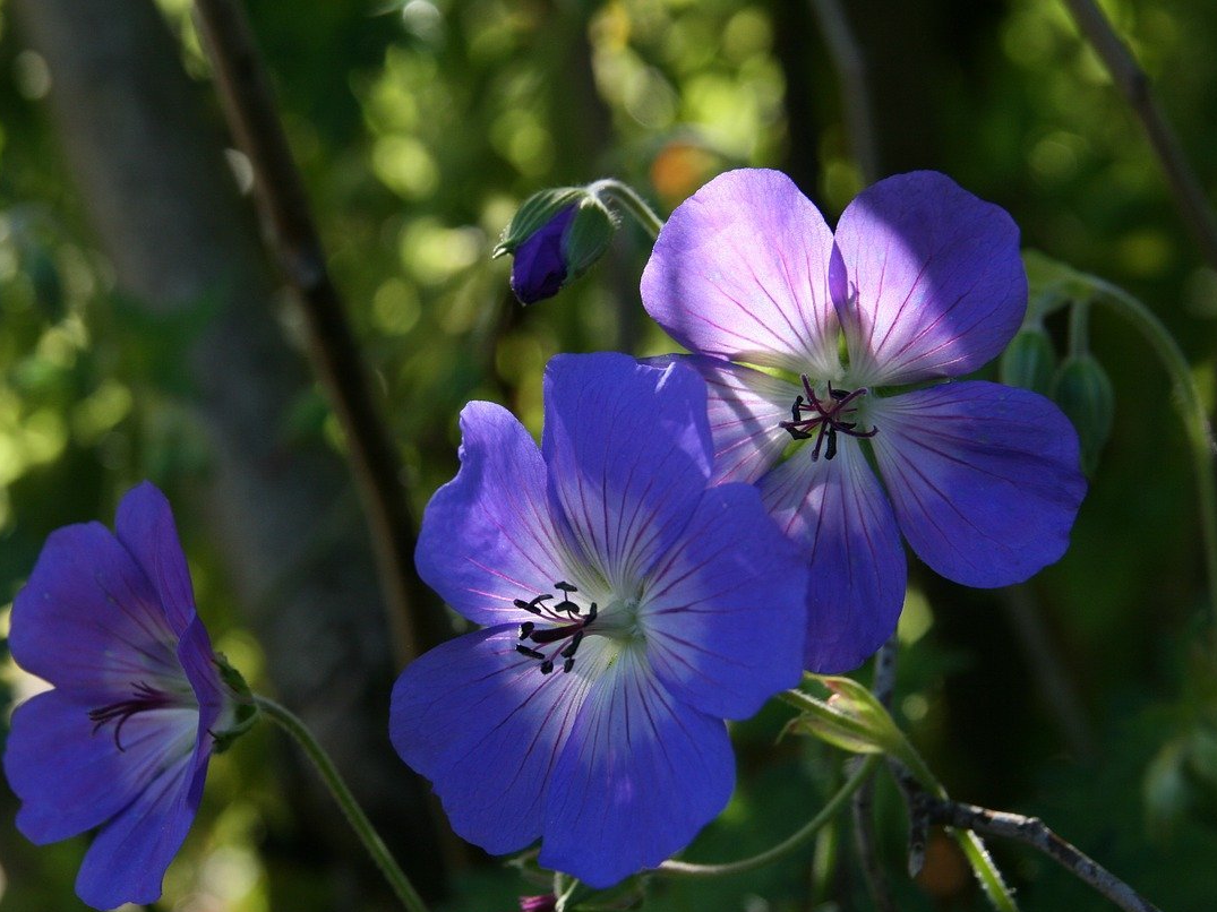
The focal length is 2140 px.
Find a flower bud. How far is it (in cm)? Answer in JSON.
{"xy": [555, 241], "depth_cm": 21.0}
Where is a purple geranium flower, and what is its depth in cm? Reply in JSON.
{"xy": [598, 624], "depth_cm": 20.4}
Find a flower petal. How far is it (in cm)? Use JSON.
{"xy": [633, 773], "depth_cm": 19.0}
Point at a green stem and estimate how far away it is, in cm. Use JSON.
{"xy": [934, 789], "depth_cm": 19.9}
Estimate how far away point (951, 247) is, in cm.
19.3
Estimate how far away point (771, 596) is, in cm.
18.0
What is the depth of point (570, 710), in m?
0.20
